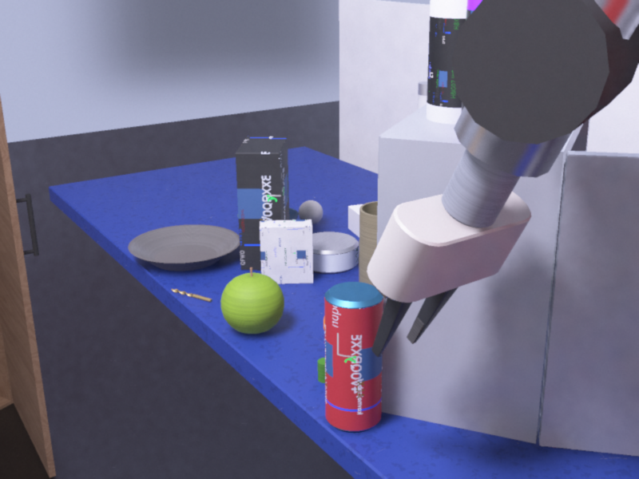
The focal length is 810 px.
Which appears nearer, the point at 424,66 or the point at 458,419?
the point at 458,419

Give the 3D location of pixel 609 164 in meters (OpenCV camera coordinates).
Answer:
(0.226, -0.059, 0.631)

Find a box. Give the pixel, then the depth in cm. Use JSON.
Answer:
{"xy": [287, 251], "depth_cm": 107.0}

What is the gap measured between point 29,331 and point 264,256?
2.768 feet

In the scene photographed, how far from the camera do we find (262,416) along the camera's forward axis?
205.6cm

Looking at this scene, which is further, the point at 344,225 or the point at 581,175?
the point at 344,225

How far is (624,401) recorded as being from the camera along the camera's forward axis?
696 mm

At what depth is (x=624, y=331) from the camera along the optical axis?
674mm

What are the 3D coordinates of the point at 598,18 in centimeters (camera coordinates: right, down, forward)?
(15.6, -12.3, 45.1)

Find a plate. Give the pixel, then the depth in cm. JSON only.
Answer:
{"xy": [184, 246], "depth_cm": 121.6}

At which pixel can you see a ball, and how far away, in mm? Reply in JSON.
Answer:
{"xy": [311, 211], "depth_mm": 1291}

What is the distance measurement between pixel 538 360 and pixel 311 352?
28.2 cm

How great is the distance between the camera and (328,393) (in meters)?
0.751

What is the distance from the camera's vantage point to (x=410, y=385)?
2.509ft

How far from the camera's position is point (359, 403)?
738 mm

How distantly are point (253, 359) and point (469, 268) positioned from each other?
14.10 inches

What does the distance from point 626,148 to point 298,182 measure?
23.80 inches

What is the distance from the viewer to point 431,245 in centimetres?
54.7

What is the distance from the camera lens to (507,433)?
74.2 cm

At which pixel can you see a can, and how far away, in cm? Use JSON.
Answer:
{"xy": [334, 252], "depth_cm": 110.4}

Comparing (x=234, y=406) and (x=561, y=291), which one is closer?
(x=561, y=291)
